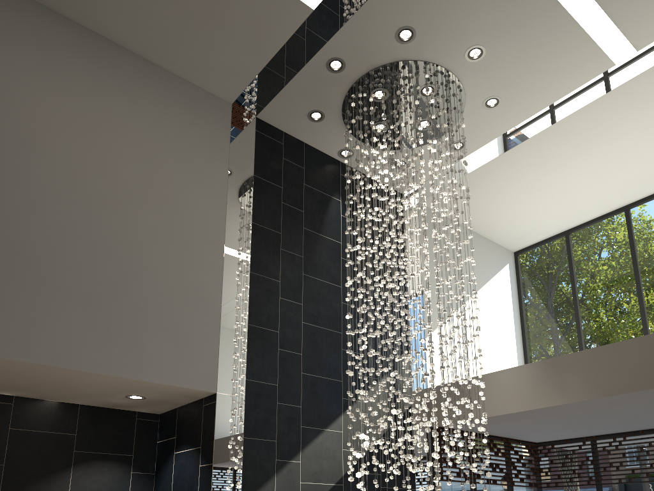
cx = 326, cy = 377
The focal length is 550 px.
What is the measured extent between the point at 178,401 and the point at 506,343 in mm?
5158

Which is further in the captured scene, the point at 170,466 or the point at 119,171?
the point at 170,466

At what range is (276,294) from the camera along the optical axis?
570cm

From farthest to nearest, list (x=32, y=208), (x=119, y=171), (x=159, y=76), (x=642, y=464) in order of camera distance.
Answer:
(x=642, y=464) → (x=159, y=76) → (x=119, y=171) → (x=32, y=208)

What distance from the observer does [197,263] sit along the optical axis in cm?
517

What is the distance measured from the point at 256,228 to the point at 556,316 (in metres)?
4.93

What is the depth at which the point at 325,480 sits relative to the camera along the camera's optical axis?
5.61m

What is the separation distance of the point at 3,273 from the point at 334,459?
3.39m

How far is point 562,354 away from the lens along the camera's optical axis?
8090 millimetres

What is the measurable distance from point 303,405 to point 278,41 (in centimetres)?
343

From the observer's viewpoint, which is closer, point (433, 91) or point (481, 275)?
point (433, 91)

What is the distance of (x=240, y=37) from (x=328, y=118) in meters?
1.32

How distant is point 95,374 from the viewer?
14.4 ft

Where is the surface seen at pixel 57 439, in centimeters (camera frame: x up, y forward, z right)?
(-59, 529, -259)

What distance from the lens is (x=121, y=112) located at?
498 centimetres

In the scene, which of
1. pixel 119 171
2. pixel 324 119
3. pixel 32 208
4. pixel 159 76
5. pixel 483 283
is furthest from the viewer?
pixel 483 283

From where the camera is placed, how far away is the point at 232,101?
5792mm

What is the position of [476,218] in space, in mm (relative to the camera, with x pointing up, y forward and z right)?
(2315, 8028, 2174)

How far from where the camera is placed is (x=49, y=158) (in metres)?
4.48

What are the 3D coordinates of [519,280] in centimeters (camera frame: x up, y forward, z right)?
(156, 884, 309)

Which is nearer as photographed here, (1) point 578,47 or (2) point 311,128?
(1) point 578,47

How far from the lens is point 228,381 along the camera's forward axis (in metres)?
5.13

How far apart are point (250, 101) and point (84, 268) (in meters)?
2.67
